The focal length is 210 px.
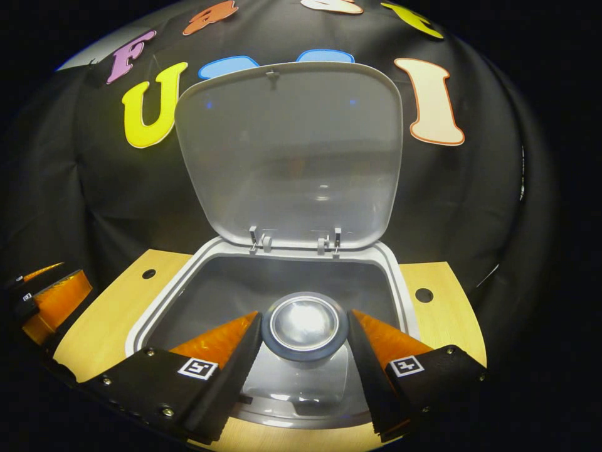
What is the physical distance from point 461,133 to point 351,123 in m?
0.467

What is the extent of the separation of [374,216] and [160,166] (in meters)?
0.547

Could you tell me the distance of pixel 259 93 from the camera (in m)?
0.121

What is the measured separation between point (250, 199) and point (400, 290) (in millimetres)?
166

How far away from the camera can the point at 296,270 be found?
22.9 centimetres

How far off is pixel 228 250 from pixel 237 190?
0.081 m

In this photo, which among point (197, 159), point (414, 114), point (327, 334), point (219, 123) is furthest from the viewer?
point (414, 114)

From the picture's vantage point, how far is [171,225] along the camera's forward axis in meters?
0.540

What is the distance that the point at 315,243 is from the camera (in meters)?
0.214

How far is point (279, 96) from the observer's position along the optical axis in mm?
123

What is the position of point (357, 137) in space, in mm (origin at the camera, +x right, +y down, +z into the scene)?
(44, -80, 141)

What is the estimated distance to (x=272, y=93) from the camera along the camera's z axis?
0.122 meters

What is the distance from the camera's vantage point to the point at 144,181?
45.6 cm

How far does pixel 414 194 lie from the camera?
0.449m

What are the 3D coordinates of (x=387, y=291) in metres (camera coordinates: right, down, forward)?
(0.076, 0.065, 0.158)

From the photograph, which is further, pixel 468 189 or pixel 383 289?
pixel 468 189

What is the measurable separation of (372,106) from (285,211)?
0.441 ft

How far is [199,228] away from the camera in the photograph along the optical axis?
1.760 feet

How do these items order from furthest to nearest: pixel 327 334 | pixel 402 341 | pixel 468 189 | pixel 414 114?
pixel 468 189
pixel 414 114
pixel 327 334
pixel 402 341

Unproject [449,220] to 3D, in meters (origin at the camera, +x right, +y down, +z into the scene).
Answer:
(0.436, -0.021, 0.476)

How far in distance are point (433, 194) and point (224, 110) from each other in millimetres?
518

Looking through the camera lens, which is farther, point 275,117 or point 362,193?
point 362,193

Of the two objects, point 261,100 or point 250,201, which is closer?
point 261,100
